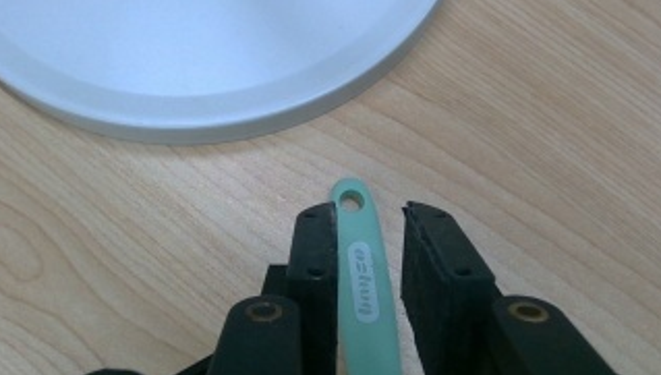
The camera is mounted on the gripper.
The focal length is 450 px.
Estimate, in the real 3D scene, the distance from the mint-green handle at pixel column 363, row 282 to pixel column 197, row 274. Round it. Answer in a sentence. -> I get 5 cm.
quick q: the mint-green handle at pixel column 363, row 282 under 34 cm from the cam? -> yes
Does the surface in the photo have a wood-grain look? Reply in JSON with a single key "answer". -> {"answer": "yes"}
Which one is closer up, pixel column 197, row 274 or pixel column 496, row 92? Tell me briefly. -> Pixel column 197, row 274, it seems.
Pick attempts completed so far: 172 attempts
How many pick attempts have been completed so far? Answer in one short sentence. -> So far, 172 attempts have been completed.
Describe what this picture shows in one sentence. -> A black two-jawed gripper is positioned around a mint-green handle with a hole at its end, on a light wood-grain surface near a pale round object with a rim.
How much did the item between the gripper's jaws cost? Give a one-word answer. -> Unknown
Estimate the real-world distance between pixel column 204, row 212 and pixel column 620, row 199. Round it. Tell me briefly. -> Close to 14 cm.
